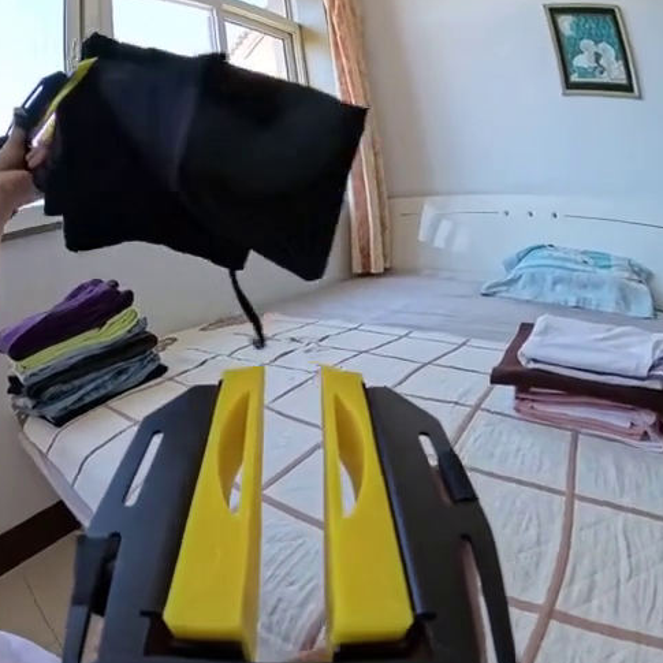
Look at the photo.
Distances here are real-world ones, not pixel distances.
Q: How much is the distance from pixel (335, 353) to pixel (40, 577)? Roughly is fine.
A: 136 cm
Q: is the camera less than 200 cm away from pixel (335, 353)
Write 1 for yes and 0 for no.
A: 1
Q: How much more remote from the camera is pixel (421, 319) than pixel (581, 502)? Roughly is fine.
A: 99 cm
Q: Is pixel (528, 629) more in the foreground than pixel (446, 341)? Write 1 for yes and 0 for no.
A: 1
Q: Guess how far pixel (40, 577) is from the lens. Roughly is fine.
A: 94 cm
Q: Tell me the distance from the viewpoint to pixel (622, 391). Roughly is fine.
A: 50 cm
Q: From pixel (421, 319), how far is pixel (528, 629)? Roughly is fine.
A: 119 cm
